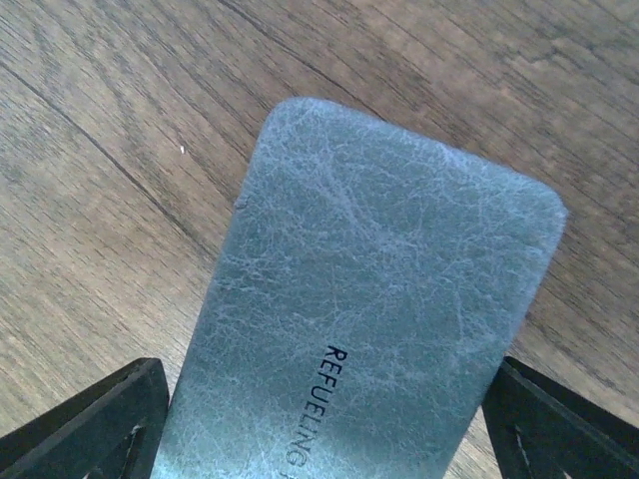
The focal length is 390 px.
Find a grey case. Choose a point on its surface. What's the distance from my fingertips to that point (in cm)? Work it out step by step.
Where the fingertips would meet: at (324, 380), depth ≈ 9.5 cm
Grey case: at (384, 256), depth ≈ 8.0 cm
Ahead = object depth − fingertip depth = 8.0 − 9.5 = -1.5 cm
Right of the fingertips ≈ 1.2 cm
Down from the fingertips ≈ -3.1 cm
Total distance = √(ahead² + right² + down²) = √((-1.5)² + 1.2² + (-3.1)²) = 3.6 cm
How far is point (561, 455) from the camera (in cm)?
7.0
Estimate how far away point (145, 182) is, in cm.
12.2
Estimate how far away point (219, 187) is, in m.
0.12
